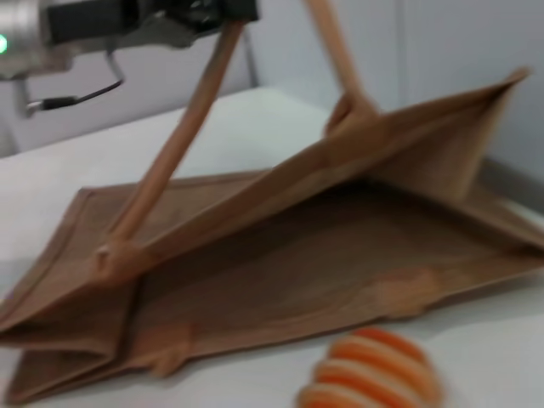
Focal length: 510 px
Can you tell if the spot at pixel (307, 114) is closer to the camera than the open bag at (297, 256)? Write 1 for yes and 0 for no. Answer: 0
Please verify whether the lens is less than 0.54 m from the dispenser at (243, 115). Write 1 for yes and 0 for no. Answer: not in the image
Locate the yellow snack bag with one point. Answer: no yellow snack bag in view
